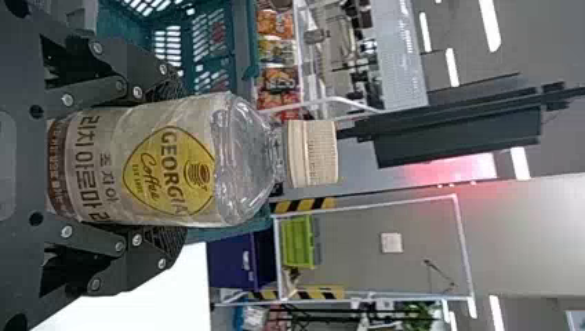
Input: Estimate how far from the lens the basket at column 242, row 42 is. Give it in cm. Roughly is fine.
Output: roughly 53 centimeters
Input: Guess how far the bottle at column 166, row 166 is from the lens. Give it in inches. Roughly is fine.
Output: roughly 5 inches
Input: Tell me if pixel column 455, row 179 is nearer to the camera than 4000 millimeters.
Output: yes
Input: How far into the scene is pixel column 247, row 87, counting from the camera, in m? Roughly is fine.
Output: roughly 0.52 meters
